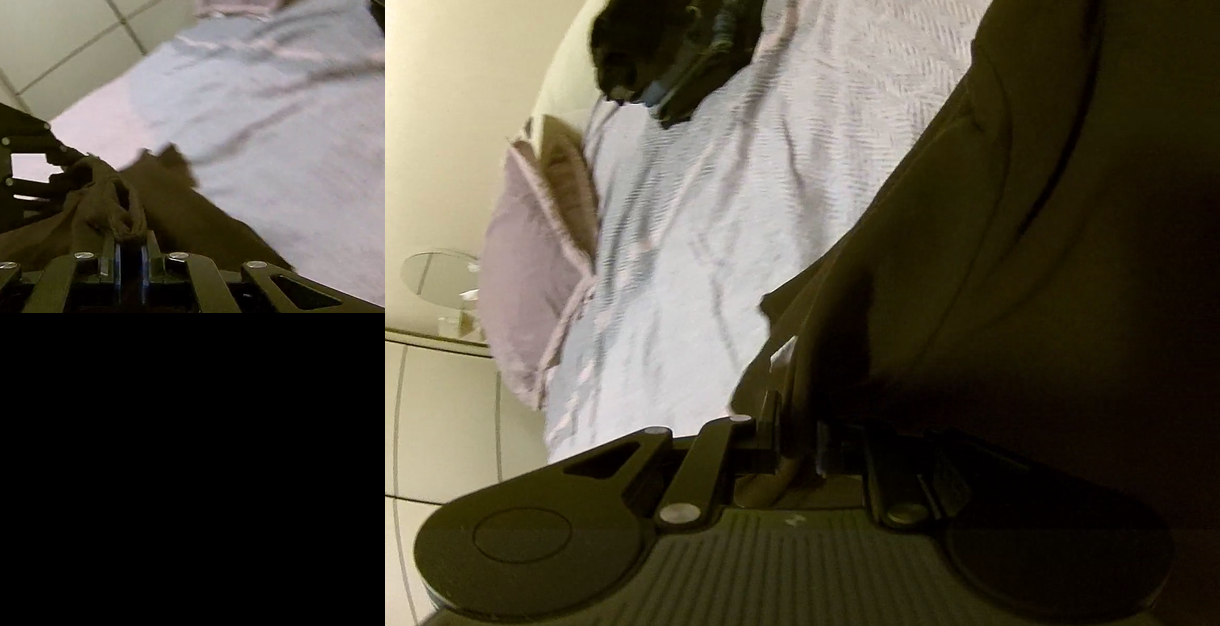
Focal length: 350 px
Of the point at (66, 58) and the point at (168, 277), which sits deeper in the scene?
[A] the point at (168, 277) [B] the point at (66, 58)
[B] the point at (66, 58)
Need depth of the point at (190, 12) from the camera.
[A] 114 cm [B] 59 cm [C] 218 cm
[C] 218 cm
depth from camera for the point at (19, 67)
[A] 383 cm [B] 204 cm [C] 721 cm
[B] 204 cm
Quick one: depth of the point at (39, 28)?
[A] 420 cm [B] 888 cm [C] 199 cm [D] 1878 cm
[C] 199 cm
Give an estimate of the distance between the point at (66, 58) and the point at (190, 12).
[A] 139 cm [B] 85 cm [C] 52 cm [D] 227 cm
[B] 85 cm
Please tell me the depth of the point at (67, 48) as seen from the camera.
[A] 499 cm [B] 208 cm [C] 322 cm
[B] 208 cm
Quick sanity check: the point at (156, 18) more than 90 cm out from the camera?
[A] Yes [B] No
[A] Yes
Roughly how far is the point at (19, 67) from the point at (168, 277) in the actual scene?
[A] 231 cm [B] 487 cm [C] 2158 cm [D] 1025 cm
[A] 231 cm
